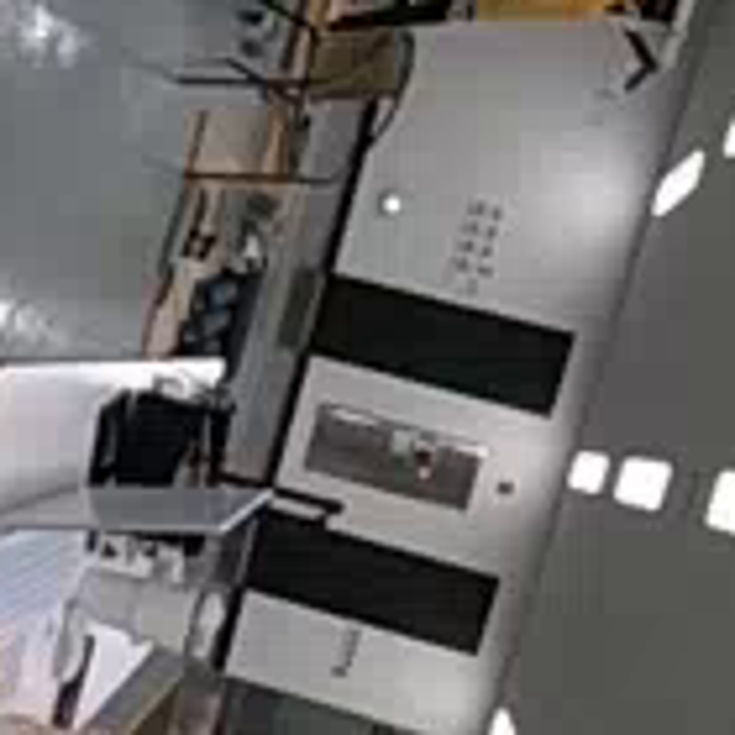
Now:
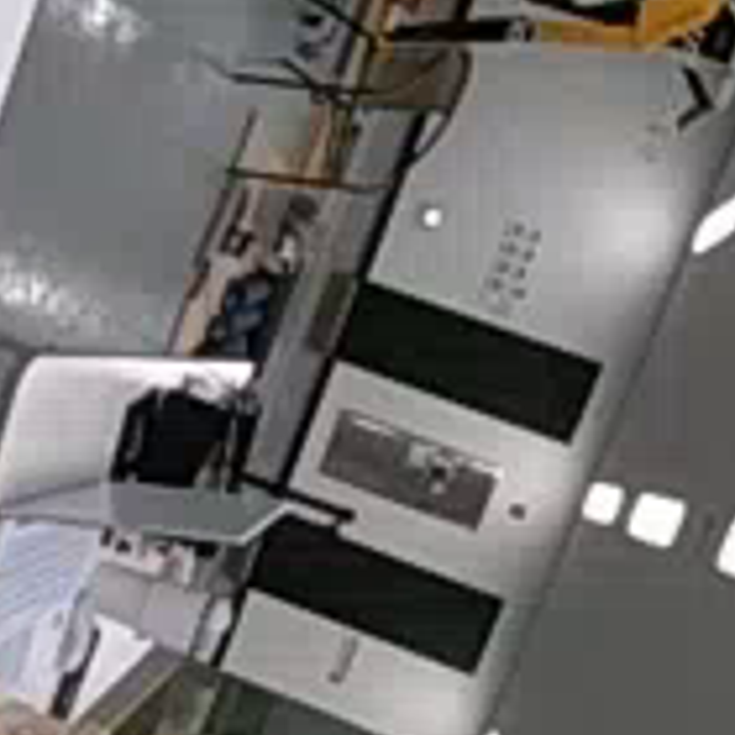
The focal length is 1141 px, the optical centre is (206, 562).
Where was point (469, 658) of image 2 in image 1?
[471, 640]
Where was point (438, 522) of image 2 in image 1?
[427, 506]
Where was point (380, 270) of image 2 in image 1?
[345, 261]
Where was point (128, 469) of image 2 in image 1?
[106, 473]
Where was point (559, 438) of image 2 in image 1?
[538, 412]
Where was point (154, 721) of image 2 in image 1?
[163, 730]
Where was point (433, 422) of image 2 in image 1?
[412, 407]
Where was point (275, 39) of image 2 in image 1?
[218, 40]
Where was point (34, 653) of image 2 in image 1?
[28, 661]
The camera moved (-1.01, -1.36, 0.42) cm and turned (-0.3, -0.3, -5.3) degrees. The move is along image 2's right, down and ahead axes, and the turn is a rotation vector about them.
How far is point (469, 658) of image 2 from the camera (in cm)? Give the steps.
Match in image 1: (471, 640)
Lens distortion: small
Without the rotation = (471, 640) rotated by (0.3, 0.3, 5.3) degrees = (469, 659)
Shift in y = 659 - 658 = 1 px, too small to triangulate
Depth by eye: about 1078.7 cm
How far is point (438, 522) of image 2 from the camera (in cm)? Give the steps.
Match in image 1: (427, 506)
Lens distortion: small
Without the rotation = (427, 506) rotated by (0.3, 0.3, 5.3) degrees = (438, 521)
Shift in y = 521 - 522 = -1 px, too small to triangulate
Depth by eye: about 1077.3 cm
